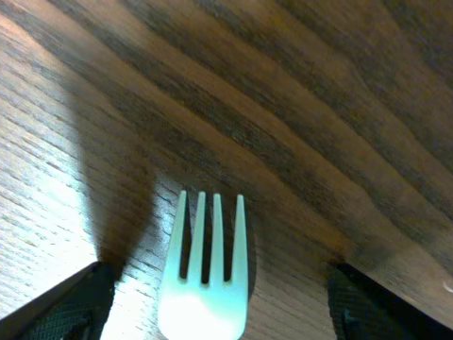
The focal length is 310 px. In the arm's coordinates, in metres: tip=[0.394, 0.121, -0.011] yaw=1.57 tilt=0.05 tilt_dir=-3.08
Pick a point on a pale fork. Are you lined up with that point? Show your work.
Pale fork: pixel (202, 311)
Going straight down, the gripper lands at: (213, 279)
Gap right in the image: about -0.003 m
Gap up in the image: about 0.001 m
Image right, in the arm's axes = (cos(yaw), sin(yaw)) = (cos(1.57), sin(1.57)) = (0.001, 1.000)
Image up, in the arm's axes = (-sin(yaw), cos(yaw)) = (-1.000, 0.001)
Move = gap right * image right + gap up * image up = -0.003 * (0.001, 1.000) + 0.001 * (-1.000, 0.001) = (-0.001, -0.003) m
Goal = tip + move = (0.394, 0.121) + (-0.001, -0.003) = (0.393, 0.118) m
Length of the move = sqrt((-0.001)^2 + (-0.003)^2) = 0.003 m
Lined up (within 0.02 m)? 0.003 < 0.02, so yes
